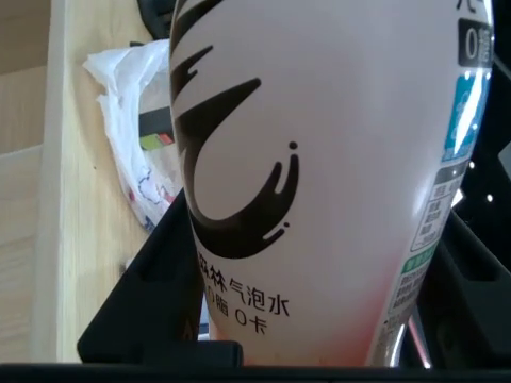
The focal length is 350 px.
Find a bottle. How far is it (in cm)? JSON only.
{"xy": [329, 92], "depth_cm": 5.4}
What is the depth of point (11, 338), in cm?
24.8
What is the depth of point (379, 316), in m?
0.076
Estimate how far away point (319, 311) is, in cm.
7.2
